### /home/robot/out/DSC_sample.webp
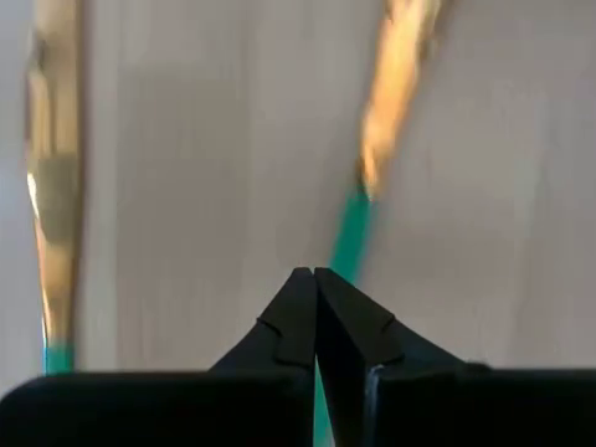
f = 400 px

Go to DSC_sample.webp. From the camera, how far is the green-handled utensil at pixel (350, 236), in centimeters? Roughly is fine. 14 cm
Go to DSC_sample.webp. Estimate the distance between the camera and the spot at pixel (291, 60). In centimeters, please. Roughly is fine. 13 cm
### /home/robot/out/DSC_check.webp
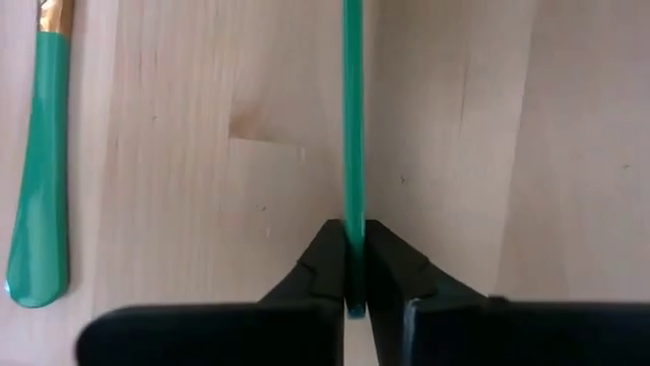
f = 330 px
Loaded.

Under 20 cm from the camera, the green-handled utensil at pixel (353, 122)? yes
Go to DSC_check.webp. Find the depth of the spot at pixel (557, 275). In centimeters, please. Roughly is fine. 9 cm
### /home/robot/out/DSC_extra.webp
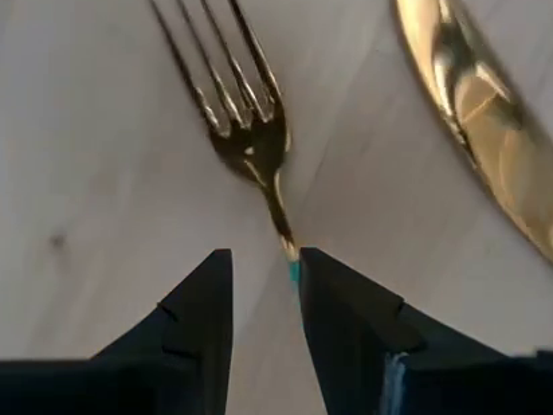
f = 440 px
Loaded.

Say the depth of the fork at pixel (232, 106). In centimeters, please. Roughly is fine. 12 cm
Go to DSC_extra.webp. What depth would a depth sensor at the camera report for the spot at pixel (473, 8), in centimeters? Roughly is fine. 11 cm
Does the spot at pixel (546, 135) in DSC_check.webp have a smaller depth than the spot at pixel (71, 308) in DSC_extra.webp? yes
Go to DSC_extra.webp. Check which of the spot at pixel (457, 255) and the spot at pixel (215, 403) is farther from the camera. the spot at pixel (457, 255)
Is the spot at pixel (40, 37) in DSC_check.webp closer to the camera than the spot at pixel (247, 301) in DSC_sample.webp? yes
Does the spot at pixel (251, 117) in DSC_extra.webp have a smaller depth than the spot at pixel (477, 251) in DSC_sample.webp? yes
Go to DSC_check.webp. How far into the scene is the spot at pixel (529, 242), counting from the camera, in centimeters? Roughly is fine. 9 cm
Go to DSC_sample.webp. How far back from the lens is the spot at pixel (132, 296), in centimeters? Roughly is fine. 15 cm
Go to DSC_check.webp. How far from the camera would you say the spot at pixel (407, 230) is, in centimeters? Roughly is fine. 10 cm
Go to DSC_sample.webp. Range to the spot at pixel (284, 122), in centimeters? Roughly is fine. 14 cm
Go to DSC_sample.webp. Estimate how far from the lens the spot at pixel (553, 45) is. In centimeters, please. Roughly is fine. 13 cm
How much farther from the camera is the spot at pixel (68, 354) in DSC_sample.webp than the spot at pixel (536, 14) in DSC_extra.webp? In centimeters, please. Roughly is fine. 4 cm
